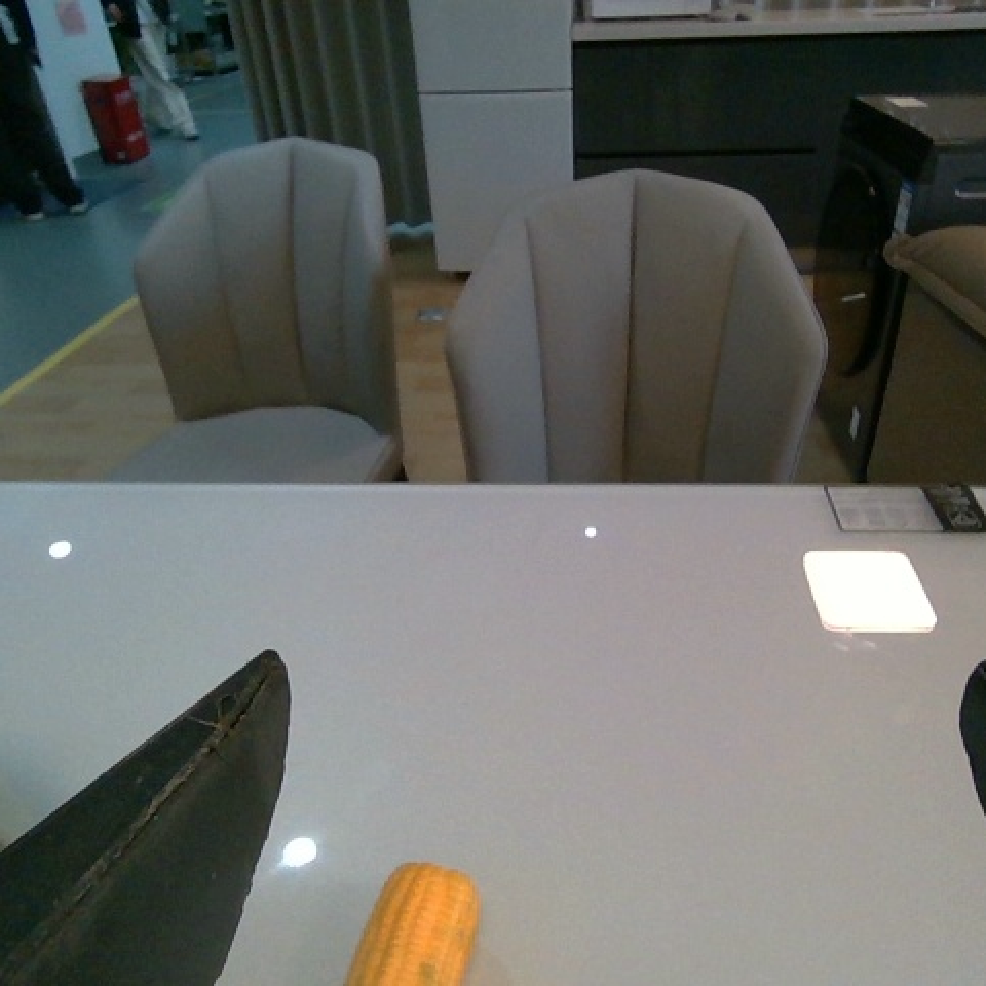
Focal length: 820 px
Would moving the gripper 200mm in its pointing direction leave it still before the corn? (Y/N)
N
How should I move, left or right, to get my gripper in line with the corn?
That's left.
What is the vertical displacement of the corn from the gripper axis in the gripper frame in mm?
I'd say 278mm down.
